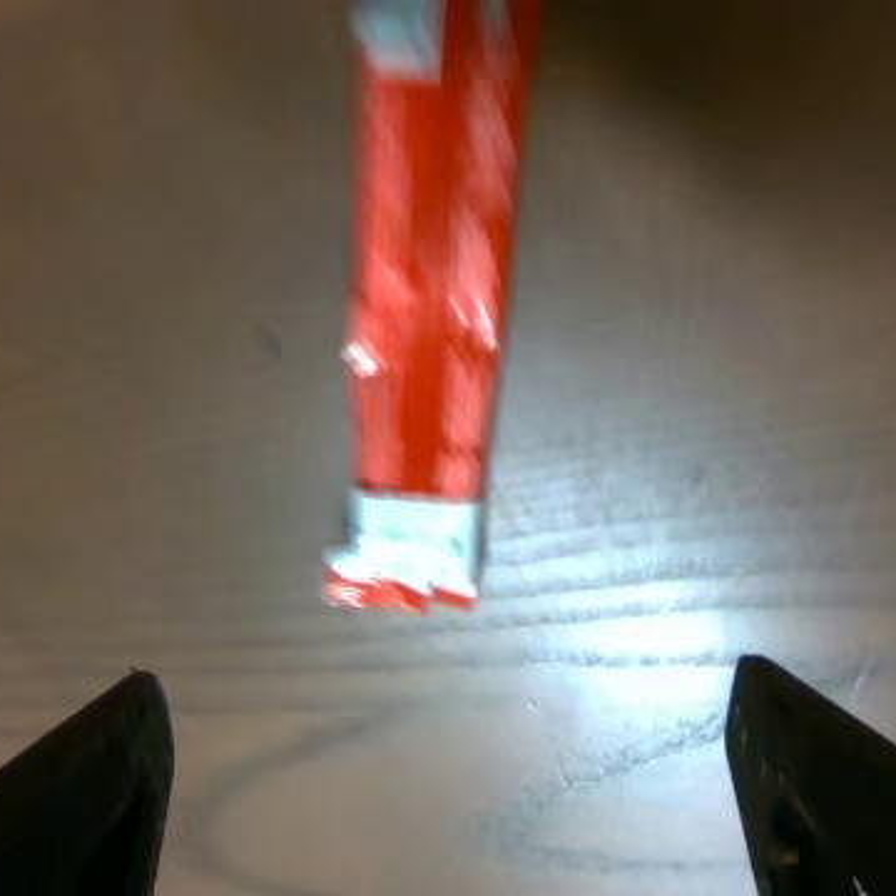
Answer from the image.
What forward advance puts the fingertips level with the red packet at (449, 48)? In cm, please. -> about 8.0 cm
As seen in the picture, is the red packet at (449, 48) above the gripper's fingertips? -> yes
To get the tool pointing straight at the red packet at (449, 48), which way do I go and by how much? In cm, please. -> 0.2 cm to the right, then 7.6 cm up
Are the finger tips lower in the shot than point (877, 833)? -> no
